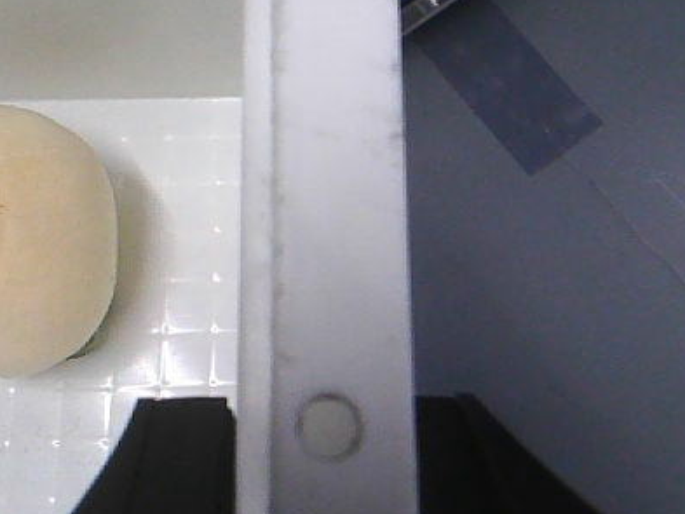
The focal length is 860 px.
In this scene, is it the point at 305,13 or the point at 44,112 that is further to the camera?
the point at 44,112

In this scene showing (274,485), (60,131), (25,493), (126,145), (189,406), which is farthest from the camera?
(126,145)

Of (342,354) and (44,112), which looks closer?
(342,354)

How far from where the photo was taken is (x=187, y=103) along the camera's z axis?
606 millimetres

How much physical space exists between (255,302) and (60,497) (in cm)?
40.8

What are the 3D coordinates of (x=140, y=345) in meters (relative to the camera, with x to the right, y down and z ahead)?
(-0.119, 0.053, 0.505)

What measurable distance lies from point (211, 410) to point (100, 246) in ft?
0.858

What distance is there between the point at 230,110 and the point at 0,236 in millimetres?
323

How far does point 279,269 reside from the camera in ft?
0.272

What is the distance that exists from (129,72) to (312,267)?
1.480ft

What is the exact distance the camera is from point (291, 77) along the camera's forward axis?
0.088 metres

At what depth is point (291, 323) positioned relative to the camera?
0.080m

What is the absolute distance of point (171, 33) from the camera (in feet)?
1.274

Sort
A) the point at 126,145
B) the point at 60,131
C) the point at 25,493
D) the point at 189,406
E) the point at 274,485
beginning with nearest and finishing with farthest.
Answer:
the point at 274,485
the point at 189,406
the point at 60,131
the point at 25,493
the point at 126,145

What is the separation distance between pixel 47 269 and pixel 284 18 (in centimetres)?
22.8

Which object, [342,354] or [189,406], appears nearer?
[342,354]

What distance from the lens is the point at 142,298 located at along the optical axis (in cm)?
53.1

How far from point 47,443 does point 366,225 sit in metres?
0.435

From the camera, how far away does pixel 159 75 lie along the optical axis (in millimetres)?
514

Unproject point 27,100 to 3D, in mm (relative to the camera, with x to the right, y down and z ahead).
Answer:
(-219, -109, 587)

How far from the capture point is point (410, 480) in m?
0.075

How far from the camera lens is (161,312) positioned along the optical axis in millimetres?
519

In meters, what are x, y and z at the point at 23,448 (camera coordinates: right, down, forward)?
(-0.177, 0.106, 0.475)
